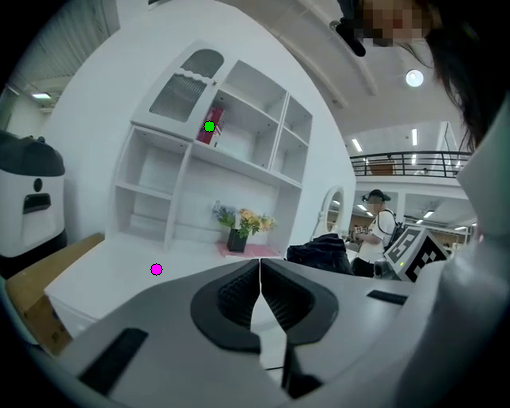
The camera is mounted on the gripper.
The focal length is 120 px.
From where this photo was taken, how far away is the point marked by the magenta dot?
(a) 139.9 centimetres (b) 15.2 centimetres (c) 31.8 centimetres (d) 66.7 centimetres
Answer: (c)
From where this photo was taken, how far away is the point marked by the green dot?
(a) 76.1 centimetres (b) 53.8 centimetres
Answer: (b)
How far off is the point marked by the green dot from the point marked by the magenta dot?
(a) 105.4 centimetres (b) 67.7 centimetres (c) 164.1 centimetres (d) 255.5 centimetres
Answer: (b)
